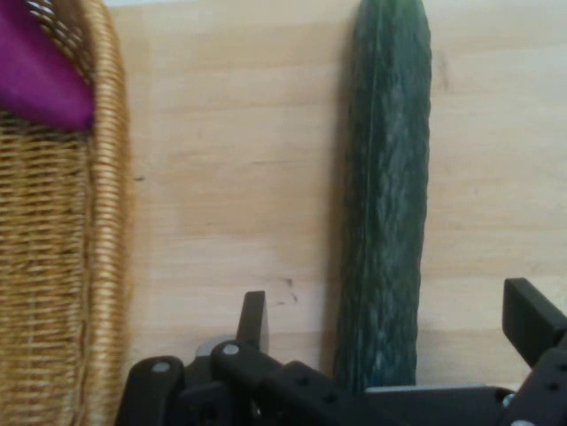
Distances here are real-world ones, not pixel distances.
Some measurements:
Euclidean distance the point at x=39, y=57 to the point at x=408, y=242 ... 0.196 m.
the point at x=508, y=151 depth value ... 0.267 m.
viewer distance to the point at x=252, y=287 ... 0.263 m.
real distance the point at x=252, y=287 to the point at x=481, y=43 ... 0.173 m.
